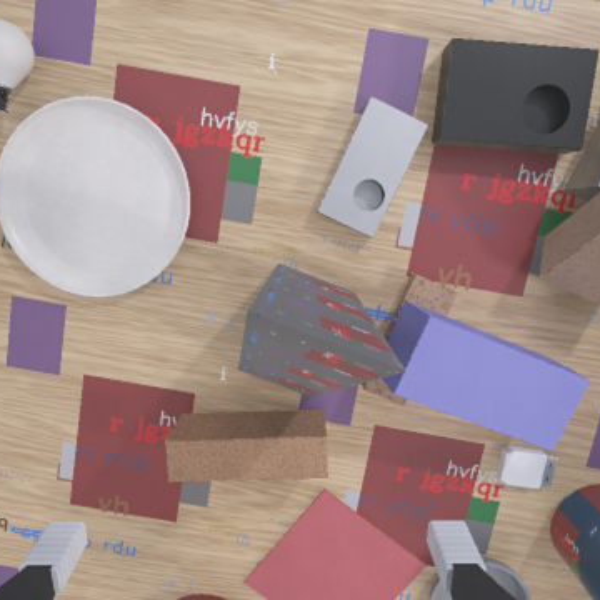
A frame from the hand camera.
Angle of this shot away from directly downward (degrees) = 9
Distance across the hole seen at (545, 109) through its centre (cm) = 3.1
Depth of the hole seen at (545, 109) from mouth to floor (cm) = 1.3
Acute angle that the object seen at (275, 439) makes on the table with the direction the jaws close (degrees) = 2
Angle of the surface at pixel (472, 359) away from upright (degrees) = 82
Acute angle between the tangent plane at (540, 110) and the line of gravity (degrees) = 90
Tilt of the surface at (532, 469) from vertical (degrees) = 89
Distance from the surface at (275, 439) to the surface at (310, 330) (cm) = 17.6
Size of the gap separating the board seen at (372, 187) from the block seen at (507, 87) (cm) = 0.6
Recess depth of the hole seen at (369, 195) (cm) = 1.4
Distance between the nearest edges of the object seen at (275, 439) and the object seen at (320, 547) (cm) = 3.6
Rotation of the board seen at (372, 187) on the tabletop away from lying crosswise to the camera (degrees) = 65
